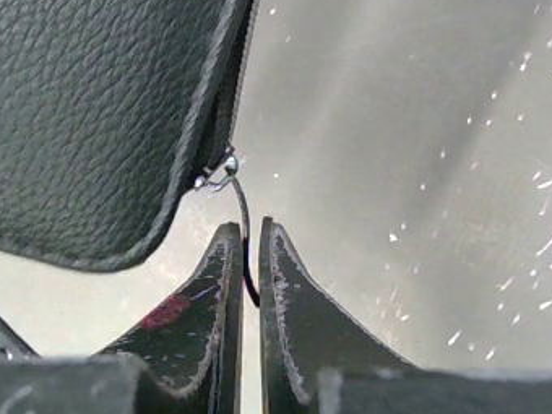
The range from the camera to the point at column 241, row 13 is 12 centimetres.
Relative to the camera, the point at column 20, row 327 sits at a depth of 31 centimetres.
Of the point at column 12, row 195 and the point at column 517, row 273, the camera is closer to the point at column 12, row 195.
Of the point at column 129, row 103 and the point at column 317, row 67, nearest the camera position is the point at column 129, row 103.
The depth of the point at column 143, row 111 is 12 centimetres.
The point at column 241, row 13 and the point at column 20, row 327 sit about 24 centimetres from each other.
